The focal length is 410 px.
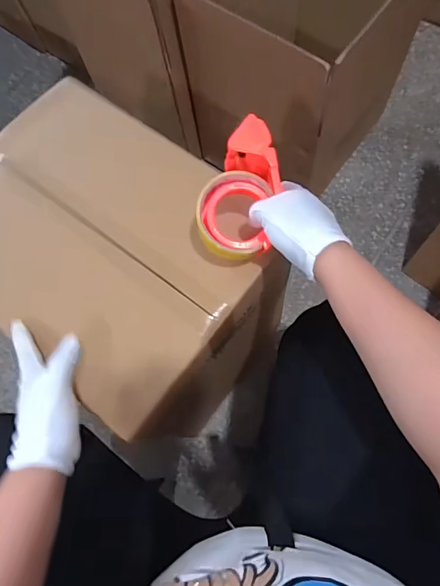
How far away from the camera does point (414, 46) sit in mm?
1106

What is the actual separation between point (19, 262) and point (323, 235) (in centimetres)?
34.7

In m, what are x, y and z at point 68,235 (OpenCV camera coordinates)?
(-0.180, -0.069, 0.497)

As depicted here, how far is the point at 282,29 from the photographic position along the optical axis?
3.175 ft

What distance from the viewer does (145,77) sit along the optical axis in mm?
827

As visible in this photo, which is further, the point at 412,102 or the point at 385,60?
the point at 412,102

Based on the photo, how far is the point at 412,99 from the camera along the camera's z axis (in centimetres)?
104.4

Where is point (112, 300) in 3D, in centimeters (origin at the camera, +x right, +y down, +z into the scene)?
(-12.2, 0.8, 47.7)

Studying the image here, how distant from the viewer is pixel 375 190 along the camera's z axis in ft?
3.23

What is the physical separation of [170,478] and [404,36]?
1023 millimetres

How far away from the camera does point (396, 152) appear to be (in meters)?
1.01

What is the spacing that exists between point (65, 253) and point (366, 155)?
815 mm

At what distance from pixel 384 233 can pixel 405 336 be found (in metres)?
0.69

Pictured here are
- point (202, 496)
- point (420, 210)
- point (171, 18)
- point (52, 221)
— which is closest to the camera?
point (52, 221)

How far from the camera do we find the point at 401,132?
3.364 feet

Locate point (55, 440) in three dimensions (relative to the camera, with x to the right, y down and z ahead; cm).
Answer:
(-14.6, 13.1, 37.8)

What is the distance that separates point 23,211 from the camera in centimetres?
50.4

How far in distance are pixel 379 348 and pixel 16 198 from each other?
0.45m

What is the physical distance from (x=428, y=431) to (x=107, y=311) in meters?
0.34

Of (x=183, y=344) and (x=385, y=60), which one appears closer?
(x=183, y=344)

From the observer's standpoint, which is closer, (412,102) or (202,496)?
(202,496)

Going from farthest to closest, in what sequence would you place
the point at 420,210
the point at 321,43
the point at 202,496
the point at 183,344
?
the point at 321,43
the point at 420,210
the point at 202,496
the point at 183,344

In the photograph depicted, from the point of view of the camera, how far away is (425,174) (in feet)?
3.21
